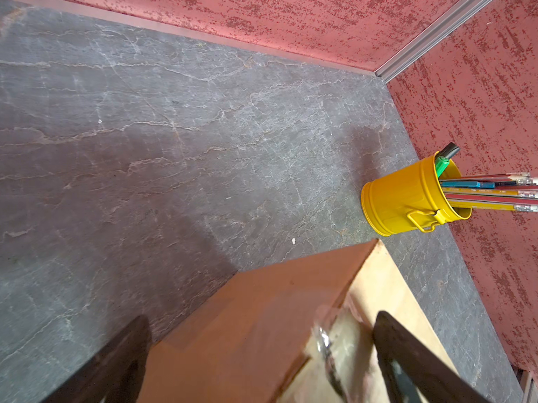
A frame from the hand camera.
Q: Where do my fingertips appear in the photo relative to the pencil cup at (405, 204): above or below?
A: Below
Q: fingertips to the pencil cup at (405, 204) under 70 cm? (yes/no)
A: Yes
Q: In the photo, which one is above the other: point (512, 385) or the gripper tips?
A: The gripper tips
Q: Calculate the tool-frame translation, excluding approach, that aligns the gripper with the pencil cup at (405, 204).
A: Right: 20.9 cm; down: 7.8 cm
